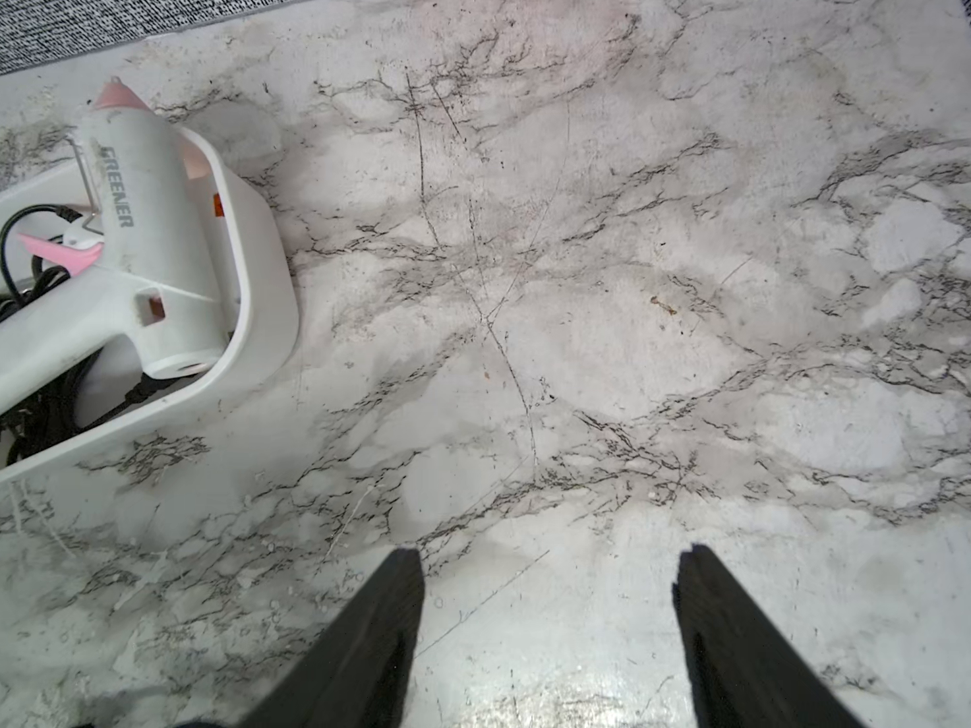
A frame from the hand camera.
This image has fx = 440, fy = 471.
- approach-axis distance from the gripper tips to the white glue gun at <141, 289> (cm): 14.6
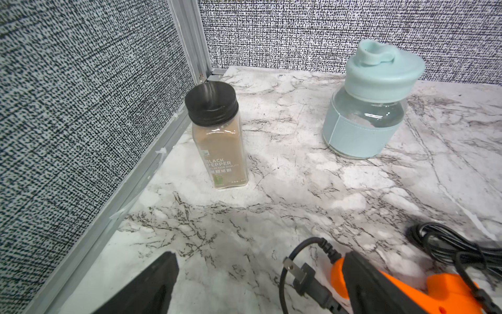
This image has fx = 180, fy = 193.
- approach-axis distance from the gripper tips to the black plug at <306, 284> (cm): 1.2
